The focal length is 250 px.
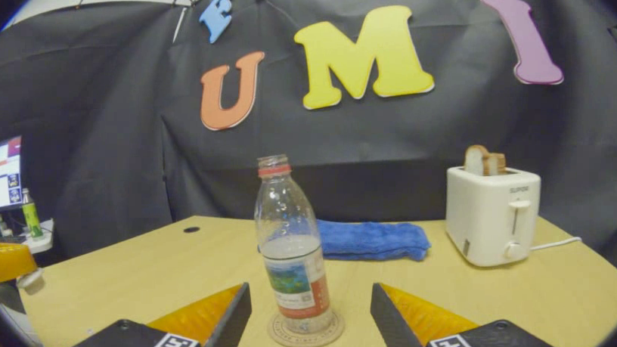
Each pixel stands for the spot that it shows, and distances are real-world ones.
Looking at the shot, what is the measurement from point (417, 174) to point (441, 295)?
0.314 meters

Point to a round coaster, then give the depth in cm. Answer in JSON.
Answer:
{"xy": [306, 330], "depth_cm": 20.8}

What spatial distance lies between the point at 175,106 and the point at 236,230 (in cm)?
66.6

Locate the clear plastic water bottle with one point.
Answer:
(294, 248)

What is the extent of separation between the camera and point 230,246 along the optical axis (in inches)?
20.25

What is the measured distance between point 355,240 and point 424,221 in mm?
211

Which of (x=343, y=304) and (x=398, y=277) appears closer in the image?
(x=343, y=304)

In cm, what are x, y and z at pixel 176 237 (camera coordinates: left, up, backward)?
(37.2, -20.2, -58.8)

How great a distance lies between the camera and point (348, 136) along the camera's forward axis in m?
0.561

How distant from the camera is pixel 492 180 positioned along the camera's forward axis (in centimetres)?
27.2

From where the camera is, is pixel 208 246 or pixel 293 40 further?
pixel 293 40

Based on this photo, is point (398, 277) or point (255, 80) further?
point (255, 80)

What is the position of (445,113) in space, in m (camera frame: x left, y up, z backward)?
(-0.293, 0.148, -0.446)

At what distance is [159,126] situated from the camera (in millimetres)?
924

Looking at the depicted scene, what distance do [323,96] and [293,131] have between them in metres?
0.129

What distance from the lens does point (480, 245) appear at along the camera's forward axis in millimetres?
282

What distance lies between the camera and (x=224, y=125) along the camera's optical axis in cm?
75.4

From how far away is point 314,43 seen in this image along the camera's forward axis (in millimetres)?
577

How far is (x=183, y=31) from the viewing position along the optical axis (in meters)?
0.895
